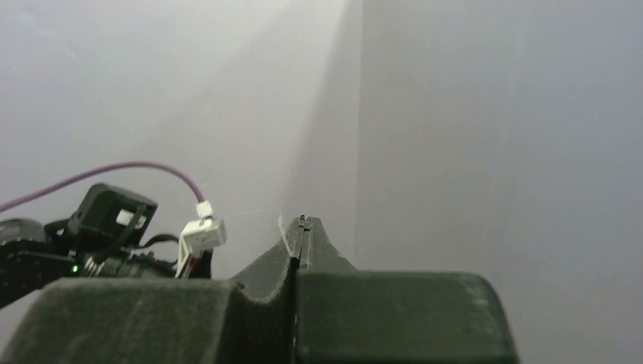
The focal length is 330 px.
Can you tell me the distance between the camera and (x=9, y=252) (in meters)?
0.299

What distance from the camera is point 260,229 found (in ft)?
2.654

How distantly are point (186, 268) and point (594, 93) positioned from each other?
2.065 feet

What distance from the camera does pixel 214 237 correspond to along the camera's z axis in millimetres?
378

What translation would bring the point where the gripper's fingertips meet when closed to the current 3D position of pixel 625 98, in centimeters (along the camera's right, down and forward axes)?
(44.4, -14.1, 31.8)

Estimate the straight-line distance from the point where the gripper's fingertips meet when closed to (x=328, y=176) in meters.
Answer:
0.739

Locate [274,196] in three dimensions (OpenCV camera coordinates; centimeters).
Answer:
(-11.6, 2.8, 80.9)

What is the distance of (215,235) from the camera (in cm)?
37.7

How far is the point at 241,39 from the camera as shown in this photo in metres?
0.670

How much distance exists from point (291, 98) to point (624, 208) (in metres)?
0.638

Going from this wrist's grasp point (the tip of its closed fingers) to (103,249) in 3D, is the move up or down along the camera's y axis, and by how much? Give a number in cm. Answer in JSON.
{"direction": "down", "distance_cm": 5.2}

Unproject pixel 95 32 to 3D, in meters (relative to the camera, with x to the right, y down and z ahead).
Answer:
(-0.376, -0.253, 0.538)

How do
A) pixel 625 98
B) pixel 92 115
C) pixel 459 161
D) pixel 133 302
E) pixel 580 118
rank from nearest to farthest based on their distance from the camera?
pixel 133 302 → pixel 625 98 → pixel 580 118 → pixel 92 115 → pixel 459 161

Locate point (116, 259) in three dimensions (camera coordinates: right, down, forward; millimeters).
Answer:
(-226, 82, 358)

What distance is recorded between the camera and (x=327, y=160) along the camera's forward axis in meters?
0.870

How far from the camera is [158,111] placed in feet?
2.028

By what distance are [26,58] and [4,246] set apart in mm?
365

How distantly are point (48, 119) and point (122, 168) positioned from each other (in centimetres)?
13.2

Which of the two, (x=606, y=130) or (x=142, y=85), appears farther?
(x=142, y=85)

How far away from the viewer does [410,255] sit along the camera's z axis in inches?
33.13

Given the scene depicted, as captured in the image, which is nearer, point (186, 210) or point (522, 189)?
point (522, 189)

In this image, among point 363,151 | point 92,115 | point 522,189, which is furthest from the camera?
point 363,151

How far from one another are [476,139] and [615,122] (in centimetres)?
21.5

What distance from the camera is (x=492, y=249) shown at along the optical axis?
0.662 meters

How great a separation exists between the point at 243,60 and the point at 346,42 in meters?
0.273

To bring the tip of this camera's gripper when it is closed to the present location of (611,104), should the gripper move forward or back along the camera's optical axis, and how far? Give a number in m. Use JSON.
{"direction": "forward", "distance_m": 0.331}

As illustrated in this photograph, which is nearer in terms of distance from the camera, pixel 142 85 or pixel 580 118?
pixel 580 118
